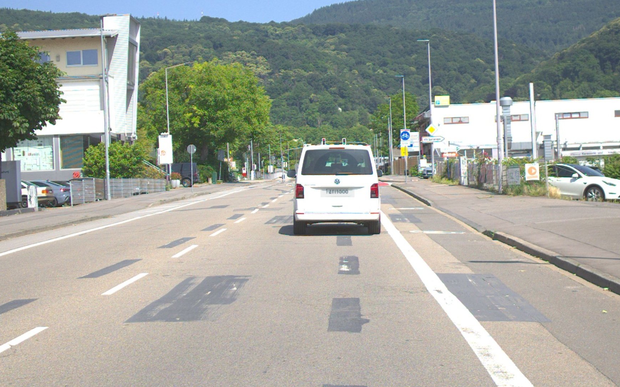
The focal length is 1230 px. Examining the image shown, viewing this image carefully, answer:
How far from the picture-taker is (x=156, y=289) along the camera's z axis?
1556 centimetres

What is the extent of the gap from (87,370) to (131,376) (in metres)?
0.42

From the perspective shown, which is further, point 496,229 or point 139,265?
point 496,229

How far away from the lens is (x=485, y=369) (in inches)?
356

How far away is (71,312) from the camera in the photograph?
13.2 meters

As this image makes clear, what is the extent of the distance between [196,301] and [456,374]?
5476 mm

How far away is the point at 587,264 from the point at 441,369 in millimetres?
8399

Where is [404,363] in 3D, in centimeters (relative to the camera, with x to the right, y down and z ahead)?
(73, 131, 944)

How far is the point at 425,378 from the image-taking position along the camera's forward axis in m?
8.73

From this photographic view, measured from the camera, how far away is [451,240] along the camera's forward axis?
2501cm

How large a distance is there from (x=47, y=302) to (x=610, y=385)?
315 inches

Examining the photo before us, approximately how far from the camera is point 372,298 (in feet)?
47.1

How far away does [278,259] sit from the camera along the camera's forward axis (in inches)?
784

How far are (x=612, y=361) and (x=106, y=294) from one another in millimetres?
7382

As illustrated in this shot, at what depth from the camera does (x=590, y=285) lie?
1541cm

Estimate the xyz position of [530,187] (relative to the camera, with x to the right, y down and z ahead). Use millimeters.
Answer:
(7961, -203, 44162)

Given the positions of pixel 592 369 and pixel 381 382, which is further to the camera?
pixel 592 369

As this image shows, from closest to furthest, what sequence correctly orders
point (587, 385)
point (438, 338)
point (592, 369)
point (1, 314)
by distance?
point (587, 385) → point (592, 369) → point (438, 338) → point (1, 314)

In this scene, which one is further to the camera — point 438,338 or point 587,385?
point 438,338

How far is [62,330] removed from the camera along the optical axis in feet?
38.4

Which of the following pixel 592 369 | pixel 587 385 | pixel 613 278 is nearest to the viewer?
pixel 587 385

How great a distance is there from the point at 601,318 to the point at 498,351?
8.38 feet

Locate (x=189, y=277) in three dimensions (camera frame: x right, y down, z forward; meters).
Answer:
(-1.69, 1.17, 17.30)
